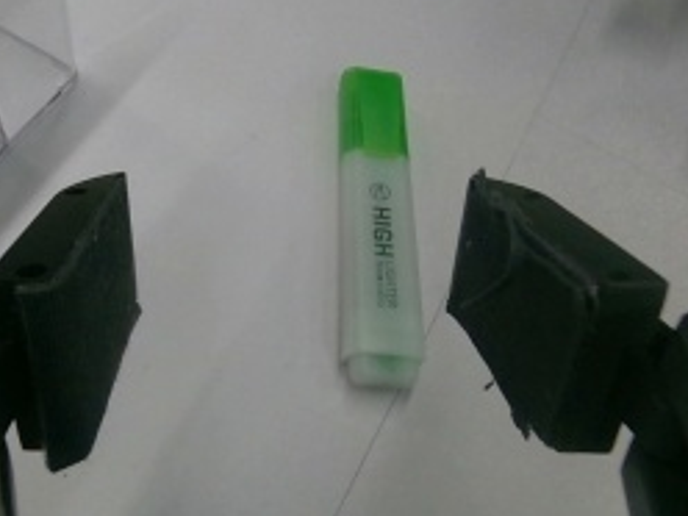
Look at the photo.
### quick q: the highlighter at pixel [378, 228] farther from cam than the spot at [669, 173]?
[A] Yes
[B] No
B

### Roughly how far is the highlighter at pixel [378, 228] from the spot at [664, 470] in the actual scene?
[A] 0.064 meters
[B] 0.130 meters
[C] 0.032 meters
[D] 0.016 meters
B

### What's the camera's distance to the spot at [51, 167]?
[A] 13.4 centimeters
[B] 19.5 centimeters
B

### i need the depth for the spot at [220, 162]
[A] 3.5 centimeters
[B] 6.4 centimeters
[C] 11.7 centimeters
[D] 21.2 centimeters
D

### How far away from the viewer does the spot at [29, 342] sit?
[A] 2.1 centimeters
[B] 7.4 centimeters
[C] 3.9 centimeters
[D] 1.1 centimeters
B

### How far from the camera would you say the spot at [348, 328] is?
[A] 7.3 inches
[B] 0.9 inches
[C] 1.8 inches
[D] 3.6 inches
A

